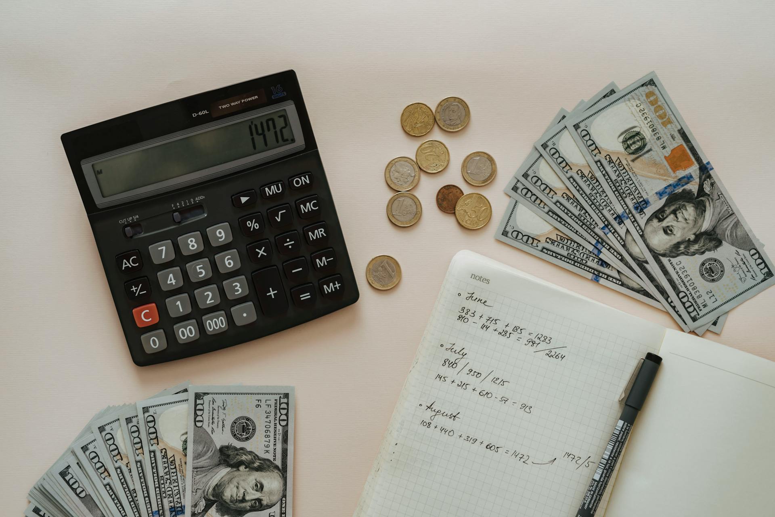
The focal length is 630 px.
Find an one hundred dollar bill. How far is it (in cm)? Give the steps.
Position in the image: (563, 250)
Edges: (503, 216), (662, 309)
Size in the image = √((662 − 503)² + (309 − 216)²) = 184 px
Actual size ≈ 12.2 cm
Depth = focal length × actual size / size in the image = 630 × 12.2 / 184 = 41.8 cm
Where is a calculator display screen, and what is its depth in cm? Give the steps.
Position in the image: (193, 153)
Edges: (97, 181), (291, 125)
Size in the image = √((291 − 97)² + (181 − 125)²) = 202 px
Actual size ≈ 12.6 cm
Depth = focal length × actual size / size in the image = 630 × 12.6 / 202 = 39.3 cm
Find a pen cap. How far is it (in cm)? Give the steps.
Position in the image: (643, 381)
Edges: (631, 407), (655, 354)
Size in the image = √((655 − 631)² + (407 − 354)²) = 58 px
Actual size ≈ 3.6 cm
Depth = focal length × actual size / size in the image = 630 × 3.6 / 58 = 39.1 cm
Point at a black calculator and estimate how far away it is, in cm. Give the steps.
Position in the image: (213, 219)
Edges: (157, 105), (271, 333)
Size in the image = √((271 − 157)² + (333 − 105)²) = 255 px
Actual size ≈ 16.0 cm
Depth = focal length × actual size / size in the image = 630 × 16.0 / 255 = 39.5 cm
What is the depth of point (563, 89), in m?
0.42
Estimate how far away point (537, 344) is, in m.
0.40
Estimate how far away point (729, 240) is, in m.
0.41
